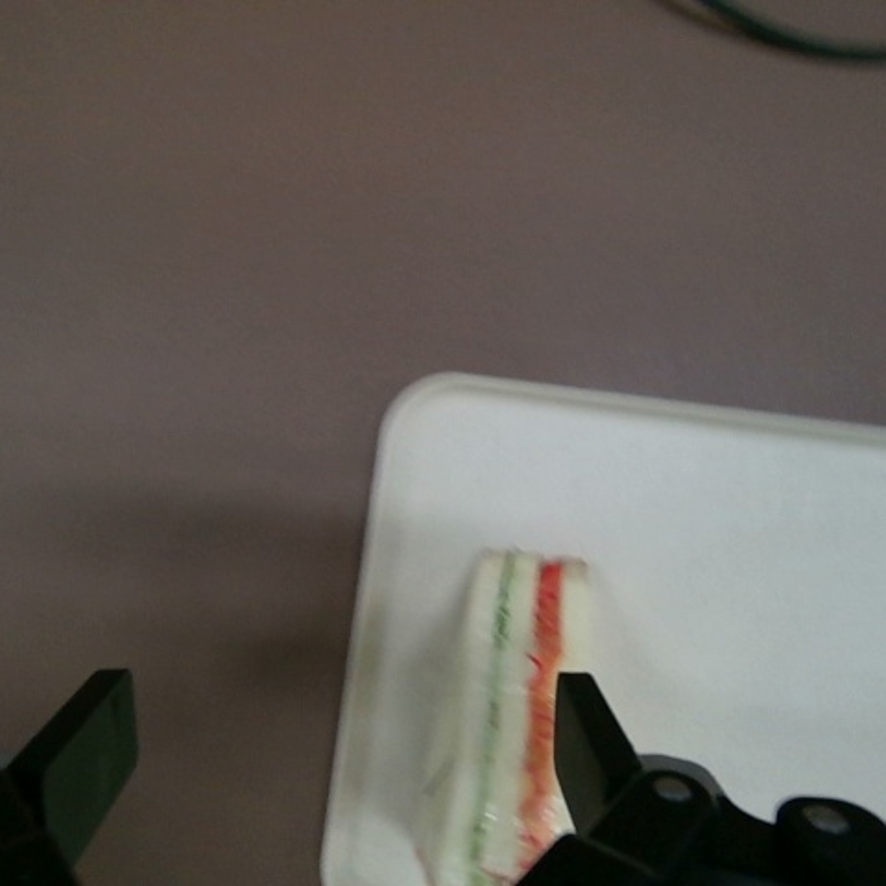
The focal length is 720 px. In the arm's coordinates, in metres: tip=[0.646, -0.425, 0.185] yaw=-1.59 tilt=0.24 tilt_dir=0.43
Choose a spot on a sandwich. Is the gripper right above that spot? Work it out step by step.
Sandwich: at (519, 709)
Spot straight below the gripper: (416, 582)
Offset right in the picture ≈ 0.045 m
Offset up in the picture ≈ -0.041 m
Picture right, in the arm's axes = (cos(yaw), sin(yaw)) = (cos(-1.59), sin(-1.59)) = (-0.019, -1.000)
Picture up, in the arm's axes = (-sin(yaw), cos(yaw)) = (1.000, -0.019)
Move = offset right · picture right + offset up · picture up = 0.045 · (-0.019, -1.000) + (-0.041) · (1.000, -0.019) = (-0.042, -0.044) m
Target = tip + move = (0.646, -0.425) + (-0.042, -0.044) = (0.604, -0.469) m
Distance to move = √((-0.042)² + (-0.044)²) = 0.061 m
Lined up (within 0.02 m)? 0.061 ≥ 0.02, so no
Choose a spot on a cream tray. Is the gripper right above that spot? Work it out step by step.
Cream tray: at (768, 556)
Spot straight below the gripper: (416, 582)
Offset right in the picture ≈ 0.161 m
Offset up in the picture ≈ 0.012 m
Picture right, in the arm's axes = (cos(yaw), sin(yaw)) = (cos(-1.59), sin(-1.59)) = (-0.019, -1.000)
Picture up, in the arm's axes = (-sin(yaw), cos(yaw)) = (1.000, -0.019)
Move = offset right · picture right + offset up · picture up = 0.161 · (-0.019, -1.000) + 0.012 · (1.000, -0.019) = (0.009, -0.161) m
Target = tip + move = (0.646, -0.425) + (0.009, -0.161) = (0.655, -0.586) m
Distance to move = √(0.009² + (-0.161)²) = 0.161 m
Lined up (within 0.02 m)? 0.161 ≥ 0.02, so no
